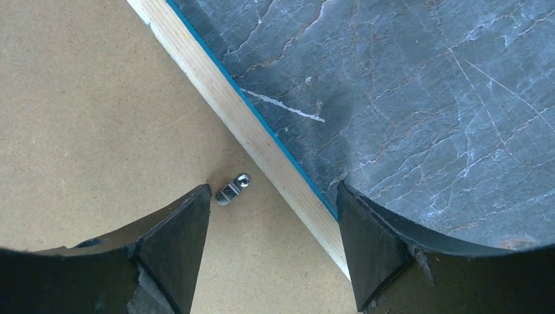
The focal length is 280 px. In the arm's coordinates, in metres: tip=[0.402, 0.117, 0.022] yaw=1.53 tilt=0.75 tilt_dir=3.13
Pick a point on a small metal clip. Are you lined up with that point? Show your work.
Small metal clip: at (239, 183)
Spot straight below the gripper: (273, 187)
Error right in the image ≈ -0.018 m
Error up in the image ≈ 0.001 m
Image right, in the arm's axes = (cos(yaw), sin(yaw)) = (cos(1.53), sin(1.53)) = (0.041, 0.999)
Image up, in the arm's axes = (-sin(yaw), cos(yaw)) = (-0.999, 0.041)
Move = error right × image right + error up × image up = -0.018 × (0.041, 0.999) + 0.001 × (-0.999, 0.041) = (-0.002, -0.018) m
Target = tip + move = (0.402, 0.117) + (-0.002, -0.018) = (0.400, 0.099) m
Length of the move = √((-0.002)² + (-0.018)²) = 0.018 m
Lined up (within 0.02 m)? 0.018 < 0.02, so yes
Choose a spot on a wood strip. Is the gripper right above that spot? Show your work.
Wood strip: at (180, 42)
Spot straight below the gripper: (273, 187)
Error right in the image ≈ -0.047 m
Error up in the image ≈ 0.074 m
Image right, in the arm's axes = (cos(yaw), sin(yaw)) = (cos(1.53), sin(1.53)) = (0.041, 0.999)
Image up, in the arm's axes = (-sin(yaw), cos(yaw)) = (-0.999, 0.041)
Move = error right × image right + error up × image up = -0.047 × (0.041, 0.999) + 0.074 × (-0.999, 0.041) = (-0.076, -0.044) m
Target = tip + move = (0.402, 0.117) + (-0.076, -0.044) = (0.326, 0.073) m
Length of the move = √((-0.076)² + (-0.044)²) = 0.088 m
Lined up (within 0.02 m)? 0.088 ≥ 0.02, so no
